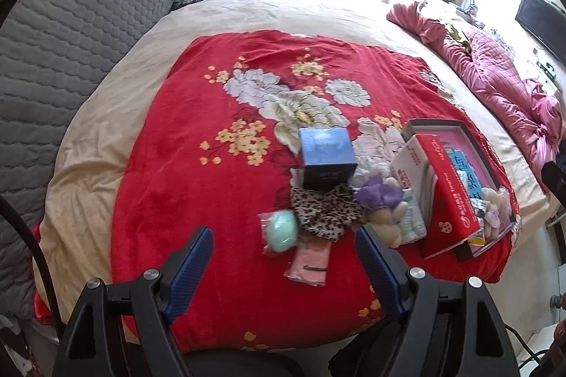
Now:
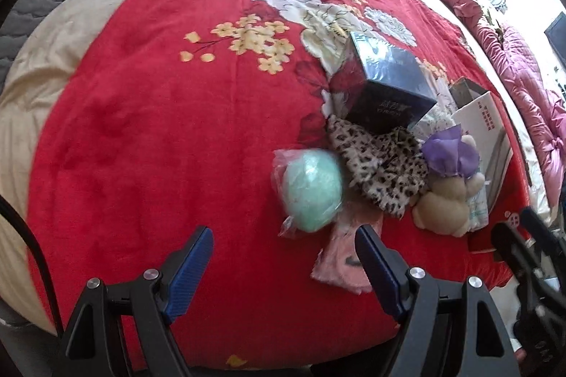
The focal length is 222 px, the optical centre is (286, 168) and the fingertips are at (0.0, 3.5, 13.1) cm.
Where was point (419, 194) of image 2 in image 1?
[360, 224]
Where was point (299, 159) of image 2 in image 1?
[270, 217]
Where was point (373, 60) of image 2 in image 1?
[311, 149]
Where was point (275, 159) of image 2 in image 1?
[260, 218]
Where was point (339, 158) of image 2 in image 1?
[294, 213]
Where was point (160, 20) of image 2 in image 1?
[179, 130]
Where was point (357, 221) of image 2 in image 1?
[310, 245]
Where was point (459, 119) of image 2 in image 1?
[395, 162]
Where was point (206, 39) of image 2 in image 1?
[213, 146]
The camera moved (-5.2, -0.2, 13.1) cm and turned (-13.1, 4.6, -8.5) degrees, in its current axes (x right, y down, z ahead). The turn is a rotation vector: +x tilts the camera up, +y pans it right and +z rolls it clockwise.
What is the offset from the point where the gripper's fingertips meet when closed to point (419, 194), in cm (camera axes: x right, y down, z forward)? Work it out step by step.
In image 1: (360, 224)
Lens distortion: too large to triangulate
Depth by eye ≈ 18.7 cm
Right of the camera ≈ 12.9 cm
Down from the camera ≈ 2.5 cm
From the fingertips = (right, down, depth) - fingertips = (12.9, 2.5, 18.7) - (0.0, 3.5, 13.1) = (12.9, -1.0, 5.6) cm
Between the fingers? no
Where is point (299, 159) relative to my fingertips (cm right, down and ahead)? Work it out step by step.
In image 1: (270, 217)
Lens distortion: small
Corrected for the turn = (270, 217) rotated by (13.1, -4.6, 8.5) degrees = (249, 162)
Shift in x = 249 - 299 = -50 px
Pixels from centre = 249 - 286 = -37 px
Depth = (focal length * move right - pixels from centre * move ahead) / shift = (222 * (-5.2) - (-37) * 13.1) / (-50) = (-1154.4 - (-484.7)) / (-50) = -669.7 / (-50) = 13.4 cm
Right of the camera = (x - centre x) * depth / focal length = (299 - 286) * 13.4 / 222 = 0.8 cm
Down from the camera = (y - centre y) * depth / focal length = (159 - 168) * 13.4 / 222 = -0.5 cm
From the fingertips = (right, down, depth) - fingertips = (0.8, -0.5, 13.4) - (0.0, 3.5, 13.1) = (0.8, -4.0, 0.3) cm
Between the fingers? no
